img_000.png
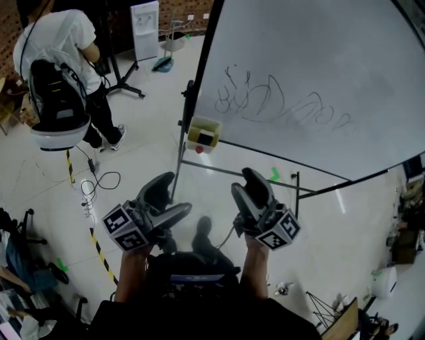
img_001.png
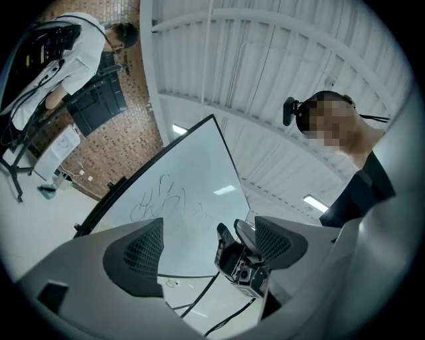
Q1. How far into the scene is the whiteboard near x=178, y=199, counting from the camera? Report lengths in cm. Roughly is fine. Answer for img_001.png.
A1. 45

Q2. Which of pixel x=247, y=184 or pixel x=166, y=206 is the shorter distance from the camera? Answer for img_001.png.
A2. pixel x=166, y=206

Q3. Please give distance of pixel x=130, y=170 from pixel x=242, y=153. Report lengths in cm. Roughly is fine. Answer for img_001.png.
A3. 297

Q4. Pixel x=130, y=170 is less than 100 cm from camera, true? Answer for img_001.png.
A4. nope

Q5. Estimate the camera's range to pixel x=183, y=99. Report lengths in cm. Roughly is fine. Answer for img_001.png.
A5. 179

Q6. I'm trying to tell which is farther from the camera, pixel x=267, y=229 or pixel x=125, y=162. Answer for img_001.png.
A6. pixel x=125, y=162

